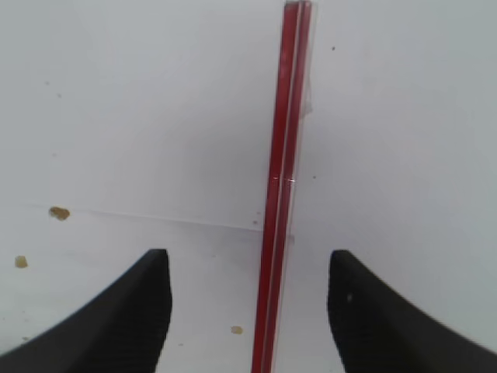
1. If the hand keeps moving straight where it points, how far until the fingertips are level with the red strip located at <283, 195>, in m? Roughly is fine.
About 0.06 m, forward only.
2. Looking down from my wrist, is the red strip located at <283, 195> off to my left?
no
